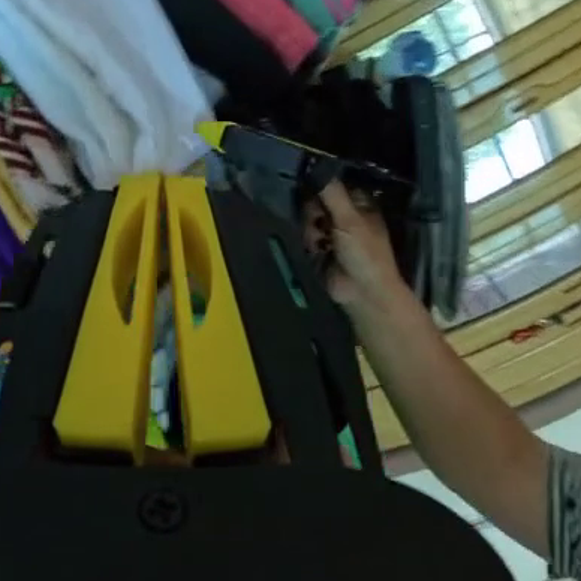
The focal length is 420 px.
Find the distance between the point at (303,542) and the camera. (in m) Close to 0.055 m.
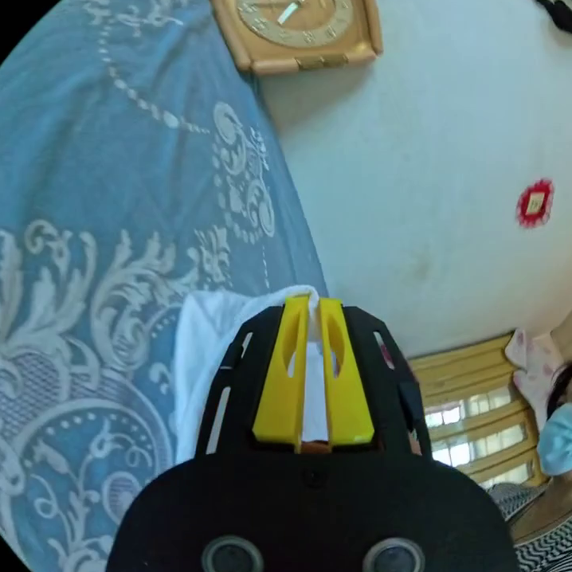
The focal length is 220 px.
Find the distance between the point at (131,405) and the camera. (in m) Close to 0.107 m.
